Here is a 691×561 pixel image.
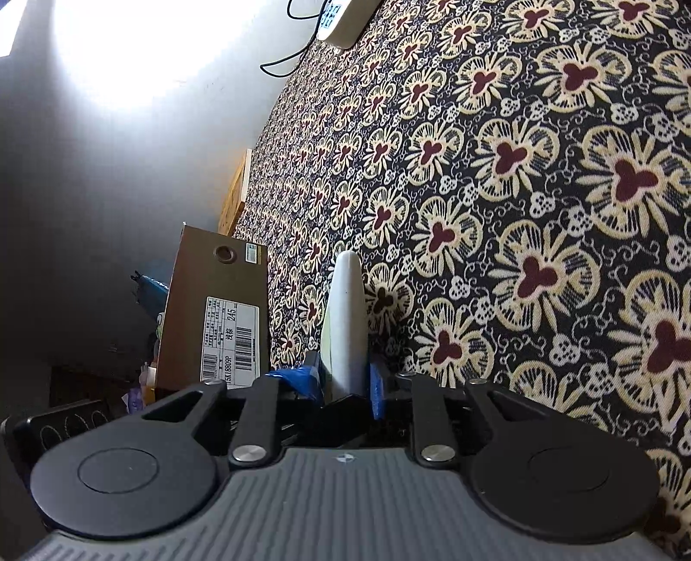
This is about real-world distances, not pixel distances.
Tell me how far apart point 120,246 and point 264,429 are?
3.618 feet

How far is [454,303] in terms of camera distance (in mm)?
127

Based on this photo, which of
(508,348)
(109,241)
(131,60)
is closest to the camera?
(508,348)

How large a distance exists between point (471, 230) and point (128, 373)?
2.575 m

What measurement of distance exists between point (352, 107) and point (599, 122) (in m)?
0.217

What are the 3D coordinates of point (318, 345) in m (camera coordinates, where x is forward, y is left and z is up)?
(0.225, 0.020, -0.046)

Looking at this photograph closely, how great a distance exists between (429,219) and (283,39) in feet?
1.803

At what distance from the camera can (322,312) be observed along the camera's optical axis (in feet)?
0.746

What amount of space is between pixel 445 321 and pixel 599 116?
103mm

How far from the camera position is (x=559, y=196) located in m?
0.089

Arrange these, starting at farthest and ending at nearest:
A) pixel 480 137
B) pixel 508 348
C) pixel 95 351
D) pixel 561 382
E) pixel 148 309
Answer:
1. pixel 95 351
2. pixel 148 309
3. pixel 480 137
4. pixel 508 348
5. pixel 561 382

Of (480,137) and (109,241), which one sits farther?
(109,241)

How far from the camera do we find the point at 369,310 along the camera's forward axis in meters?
0.180

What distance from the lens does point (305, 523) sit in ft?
0.129

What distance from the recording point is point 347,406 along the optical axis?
106 mm

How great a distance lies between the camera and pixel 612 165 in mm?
71

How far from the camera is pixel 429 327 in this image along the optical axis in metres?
0.137

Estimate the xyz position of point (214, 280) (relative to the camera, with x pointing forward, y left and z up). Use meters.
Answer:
(0.328, 0.143, 0.002)

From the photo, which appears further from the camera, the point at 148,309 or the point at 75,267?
the point at 148,309

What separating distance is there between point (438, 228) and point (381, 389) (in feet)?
0.263

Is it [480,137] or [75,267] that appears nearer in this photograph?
[480,137]

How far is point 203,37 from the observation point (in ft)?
1.400

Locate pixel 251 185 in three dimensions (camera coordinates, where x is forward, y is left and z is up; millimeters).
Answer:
(586, 186, 186)
